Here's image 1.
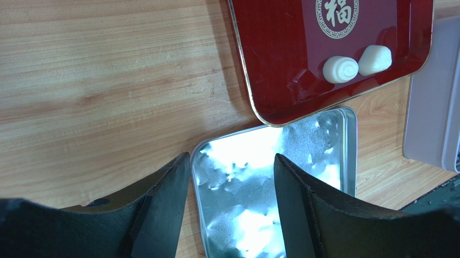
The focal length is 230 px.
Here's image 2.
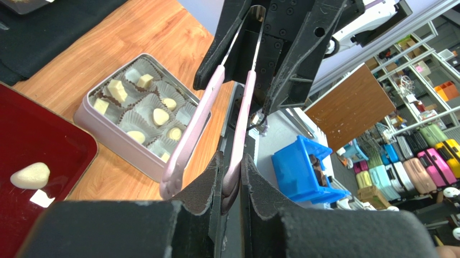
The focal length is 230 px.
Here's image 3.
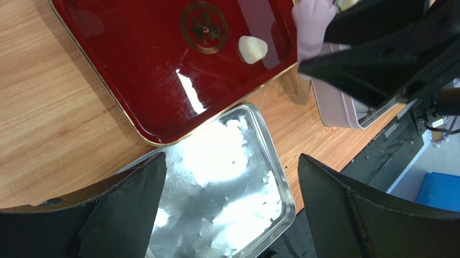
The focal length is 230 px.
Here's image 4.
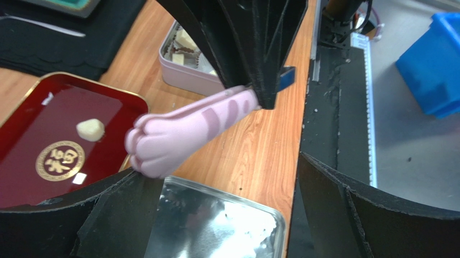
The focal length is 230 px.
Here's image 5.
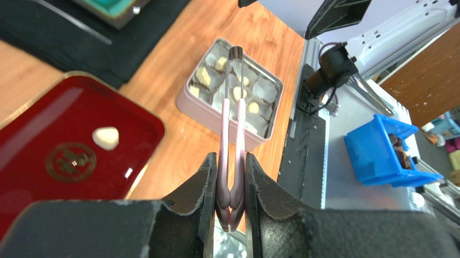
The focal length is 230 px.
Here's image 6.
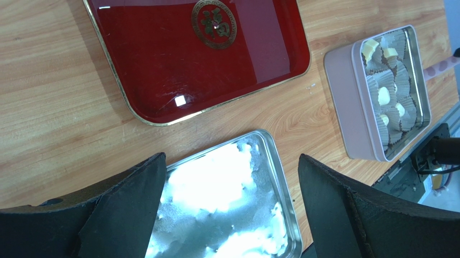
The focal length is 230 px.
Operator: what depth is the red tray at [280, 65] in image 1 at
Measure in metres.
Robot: 0.208 m
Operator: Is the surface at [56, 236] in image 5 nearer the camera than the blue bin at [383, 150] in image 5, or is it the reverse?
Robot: The surface at [56, 236] in image 5
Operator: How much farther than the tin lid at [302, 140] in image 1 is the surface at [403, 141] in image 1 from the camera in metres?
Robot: 0.075 m
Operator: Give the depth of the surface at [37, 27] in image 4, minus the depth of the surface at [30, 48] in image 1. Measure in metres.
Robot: 0.247 m
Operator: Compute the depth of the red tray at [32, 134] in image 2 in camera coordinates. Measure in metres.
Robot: 0.299 m
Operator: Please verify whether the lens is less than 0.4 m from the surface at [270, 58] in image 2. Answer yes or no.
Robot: Yes
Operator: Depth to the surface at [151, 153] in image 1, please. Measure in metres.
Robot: 0.180 m
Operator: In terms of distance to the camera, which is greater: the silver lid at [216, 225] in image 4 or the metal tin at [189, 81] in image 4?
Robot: The metal tin
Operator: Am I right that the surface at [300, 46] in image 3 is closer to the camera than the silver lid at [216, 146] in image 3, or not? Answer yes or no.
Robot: Yes
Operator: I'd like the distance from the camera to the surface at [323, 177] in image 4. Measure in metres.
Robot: 0.108 m
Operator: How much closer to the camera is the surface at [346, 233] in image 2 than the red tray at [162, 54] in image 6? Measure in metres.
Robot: 0.195 m
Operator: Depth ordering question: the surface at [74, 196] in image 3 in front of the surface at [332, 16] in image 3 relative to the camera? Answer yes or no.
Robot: Yes
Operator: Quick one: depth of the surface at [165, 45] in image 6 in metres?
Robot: 0.227 m
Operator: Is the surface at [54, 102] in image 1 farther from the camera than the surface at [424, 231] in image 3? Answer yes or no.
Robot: Yes
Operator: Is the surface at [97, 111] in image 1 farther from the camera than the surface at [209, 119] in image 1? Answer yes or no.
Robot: No
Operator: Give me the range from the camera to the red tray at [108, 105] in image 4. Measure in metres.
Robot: 0.350 m
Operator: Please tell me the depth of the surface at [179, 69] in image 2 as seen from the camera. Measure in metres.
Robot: 0.584 m
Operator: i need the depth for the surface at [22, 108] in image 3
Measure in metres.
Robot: 0.184 m
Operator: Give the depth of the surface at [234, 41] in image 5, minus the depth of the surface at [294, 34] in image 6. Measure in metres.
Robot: 0.294 m
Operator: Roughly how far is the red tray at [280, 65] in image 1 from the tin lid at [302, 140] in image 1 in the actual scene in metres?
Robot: 0.080 m
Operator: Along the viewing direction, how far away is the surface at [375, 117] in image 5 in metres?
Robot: 0.564 m
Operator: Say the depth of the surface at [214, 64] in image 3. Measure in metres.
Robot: 0.260 m
